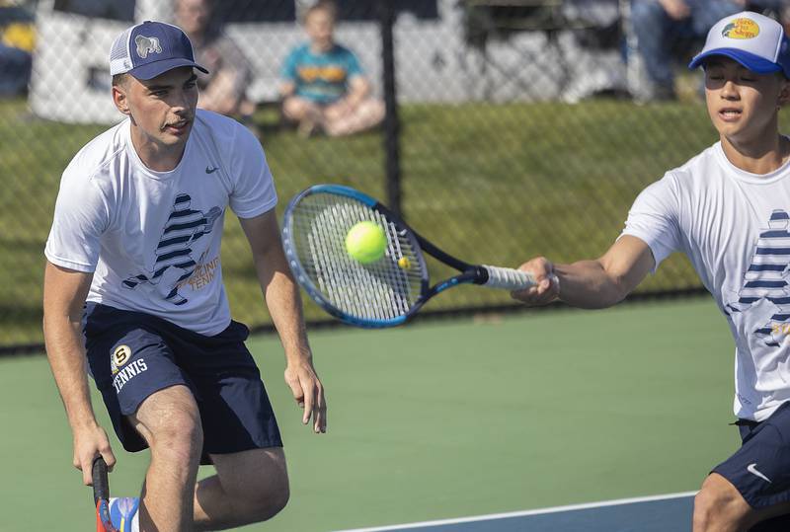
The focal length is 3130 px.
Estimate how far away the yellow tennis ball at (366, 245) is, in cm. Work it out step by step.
Endpoints: (366, 220), (366, 264)
Real size ≈ 12.9 cm
Size in pixels = 264 - 220 = 44 px
Depth = focal length * real size / size in pixels = 3130 * 12.9 / 44 = 917.7 cm
